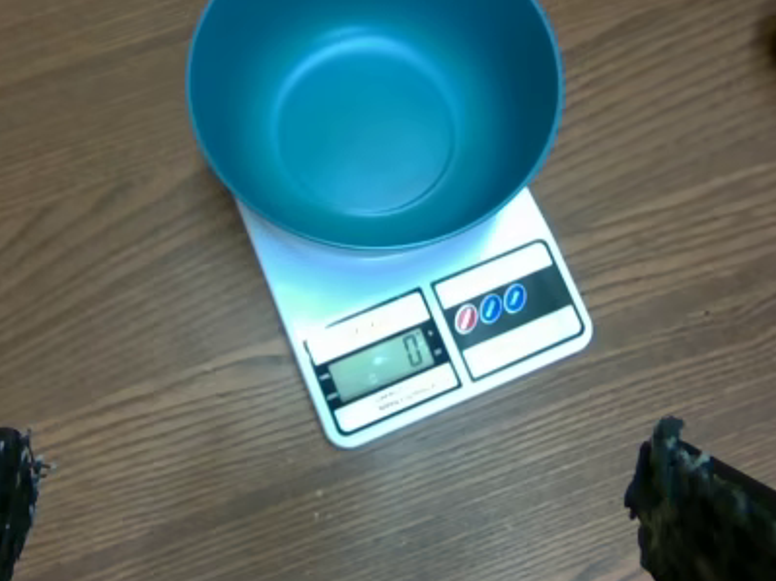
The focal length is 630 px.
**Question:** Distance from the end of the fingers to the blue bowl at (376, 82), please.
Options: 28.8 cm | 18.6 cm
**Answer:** 28.8 cm

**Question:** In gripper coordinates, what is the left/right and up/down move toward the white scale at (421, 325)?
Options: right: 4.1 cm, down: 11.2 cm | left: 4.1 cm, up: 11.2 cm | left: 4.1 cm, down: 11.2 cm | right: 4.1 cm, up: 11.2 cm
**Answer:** right: 4.1 cm, down: 11.2 cm

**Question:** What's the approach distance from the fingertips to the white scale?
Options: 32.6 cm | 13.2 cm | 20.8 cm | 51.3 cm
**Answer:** 20.8 cm

